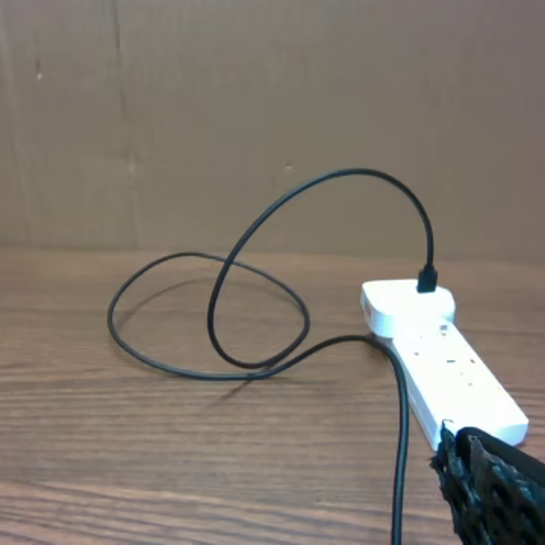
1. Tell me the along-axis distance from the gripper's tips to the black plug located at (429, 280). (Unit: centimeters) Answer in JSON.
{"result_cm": 29.8}
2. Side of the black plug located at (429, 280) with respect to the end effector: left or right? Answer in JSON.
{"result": "right"}
